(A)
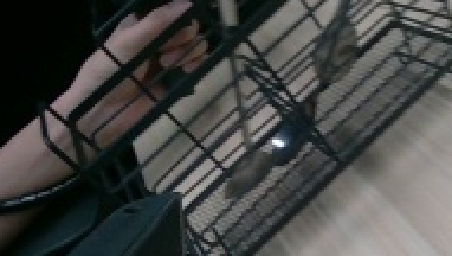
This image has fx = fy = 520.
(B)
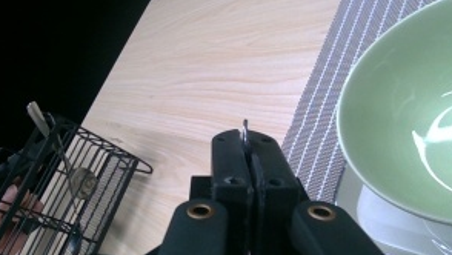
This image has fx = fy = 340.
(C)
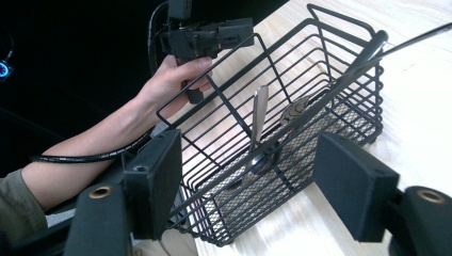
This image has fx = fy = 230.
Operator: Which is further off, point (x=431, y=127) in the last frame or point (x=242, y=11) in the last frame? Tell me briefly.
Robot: I think point (x=242, y=11) in the last frame.
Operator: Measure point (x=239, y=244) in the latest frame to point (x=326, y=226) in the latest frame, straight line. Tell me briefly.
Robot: 9.6 centimetres or so.
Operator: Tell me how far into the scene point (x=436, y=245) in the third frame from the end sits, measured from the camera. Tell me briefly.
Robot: Approximately 24.8 centimetres.
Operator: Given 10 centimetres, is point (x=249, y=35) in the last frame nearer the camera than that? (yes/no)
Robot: no
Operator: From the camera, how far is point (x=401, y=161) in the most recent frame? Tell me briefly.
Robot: It's roughly 22.6 centimetres from the lens.
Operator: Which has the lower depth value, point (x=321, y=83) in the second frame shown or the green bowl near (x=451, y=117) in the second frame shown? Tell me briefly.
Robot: The green bowl near (x=451, y=117) in the second frame shown, it seems.
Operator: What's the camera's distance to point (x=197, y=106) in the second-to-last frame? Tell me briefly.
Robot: Roughly 41.5 centimetres from the viewpoint.
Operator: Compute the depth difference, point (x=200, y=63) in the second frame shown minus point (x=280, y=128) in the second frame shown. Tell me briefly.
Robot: 14.9 centimetres.
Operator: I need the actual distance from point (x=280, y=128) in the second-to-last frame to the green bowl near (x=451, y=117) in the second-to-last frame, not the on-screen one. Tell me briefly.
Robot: Straight line: 13.5 centimetres.
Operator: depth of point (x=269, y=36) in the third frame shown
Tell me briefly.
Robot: About 42.3 centimetres.
